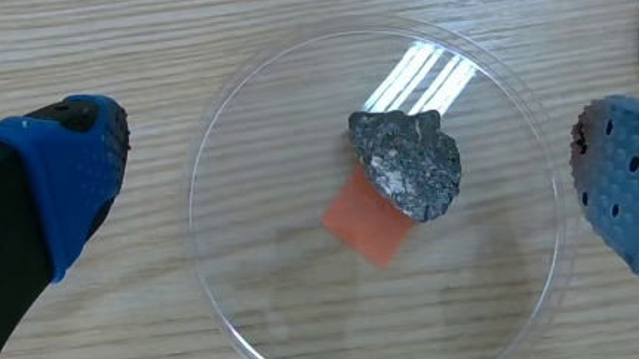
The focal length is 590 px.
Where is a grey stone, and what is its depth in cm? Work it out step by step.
Location: (409, 162)
Edge pixels: (403, 112), (407, 215)
Span in the image = √((407 - 403)² + (215 - 112)²) = 103 px
Physical span ≈ 2.4 cm
Distance from the camera = focal length · physical span / span in the image = 590 · 2.4 / 103 = 13.7 cm
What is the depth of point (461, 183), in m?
0.152
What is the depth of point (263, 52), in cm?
16.0
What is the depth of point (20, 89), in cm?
15.7
